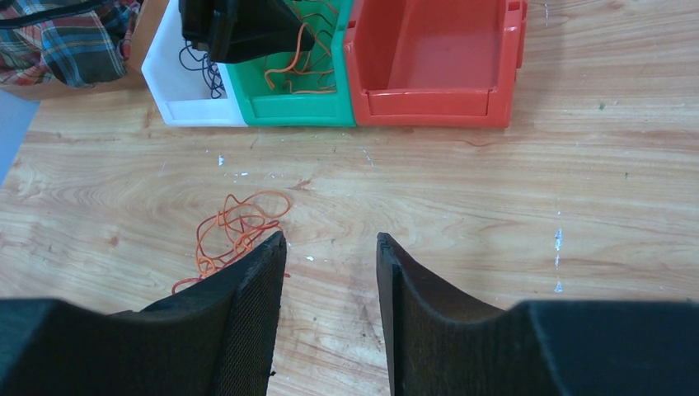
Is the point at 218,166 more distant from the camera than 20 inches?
no
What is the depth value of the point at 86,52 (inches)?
Looks like 16.7 inches.
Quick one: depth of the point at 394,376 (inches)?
I'd estimate 4.1 inches.
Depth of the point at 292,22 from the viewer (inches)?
Its depth is about 10.3 inches.
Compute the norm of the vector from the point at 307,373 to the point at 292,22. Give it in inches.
Around 10.6 inches, point to point.
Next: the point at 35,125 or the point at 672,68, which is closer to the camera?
The point at 672,68 is closer to the camera.
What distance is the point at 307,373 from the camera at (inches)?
The camera is 11.0 inches from the point at 307,373.
